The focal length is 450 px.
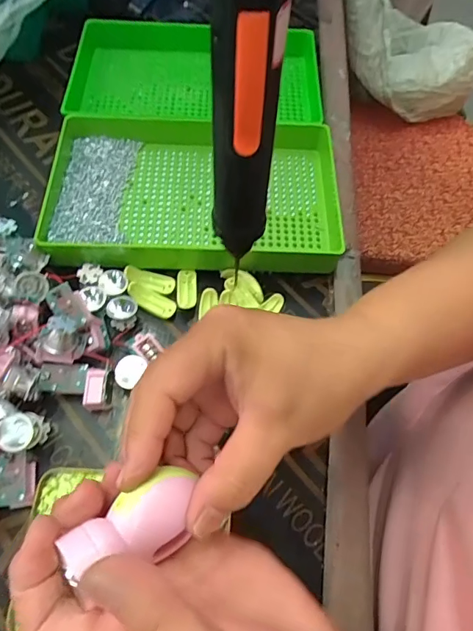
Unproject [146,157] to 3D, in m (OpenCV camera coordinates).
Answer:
(-0.086, -0.152, 0.436)

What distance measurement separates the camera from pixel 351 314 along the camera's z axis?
246mm

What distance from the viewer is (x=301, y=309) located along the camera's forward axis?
0.383m

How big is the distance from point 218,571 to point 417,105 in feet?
2.939

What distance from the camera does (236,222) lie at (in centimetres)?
28.0

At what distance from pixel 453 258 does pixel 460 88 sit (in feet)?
2.454

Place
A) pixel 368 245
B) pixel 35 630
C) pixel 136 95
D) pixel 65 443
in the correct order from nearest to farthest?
pixel 35 630 < pixel 65 443 < pixel 136 95 < pixel 368 245

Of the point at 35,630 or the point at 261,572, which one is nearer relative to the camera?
the point at 35,630

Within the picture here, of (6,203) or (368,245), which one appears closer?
(6,203)

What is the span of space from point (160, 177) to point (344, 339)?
0.277m

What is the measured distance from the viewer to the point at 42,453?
1.048ft

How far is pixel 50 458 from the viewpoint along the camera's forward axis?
31.9 centimetres

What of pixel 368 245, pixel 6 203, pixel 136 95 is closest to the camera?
pixel 6 203

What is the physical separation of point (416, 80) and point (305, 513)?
819 millimetres

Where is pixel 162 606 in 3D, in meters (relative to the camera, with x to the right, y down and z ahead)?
(-0.025, 0.098, 0.152)

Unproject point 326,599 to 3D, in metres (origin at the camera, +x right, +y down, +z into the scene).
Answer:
(0.055, 0.173, 0.275)

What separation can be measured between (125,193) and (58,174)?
0.201ft

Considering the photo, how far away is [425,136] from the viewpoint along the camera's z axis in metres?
0.874

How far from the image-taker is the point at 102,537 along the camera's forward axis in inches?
7.28

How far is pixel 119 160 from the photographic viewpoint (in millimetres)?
428

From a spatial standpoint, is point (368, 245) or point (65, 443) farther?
point (368, 245)

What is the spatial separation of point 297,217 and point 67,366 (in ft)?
0.767

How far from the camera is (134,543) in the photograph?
0.188m
